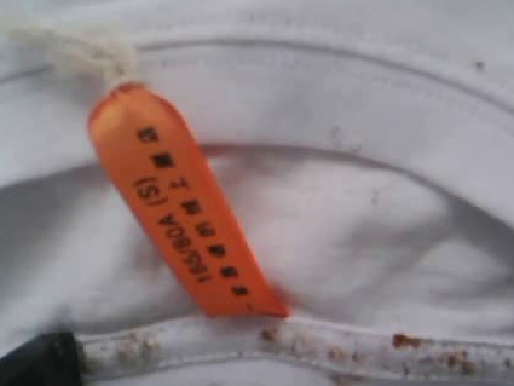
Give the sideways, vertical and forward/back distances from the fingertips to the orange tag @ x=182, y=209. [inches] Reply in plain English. To land the fingertips on the orange tag @ x=182, y=209, translate the gripper 0.9 inches left, 1.5 inches up and 0.3 inches back.
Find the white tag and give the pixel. The camera can't see the white tag from here.
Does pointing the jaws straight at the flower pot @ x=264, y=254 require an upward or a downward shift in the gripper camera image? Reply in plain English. No flower pot in view, so I can't say.
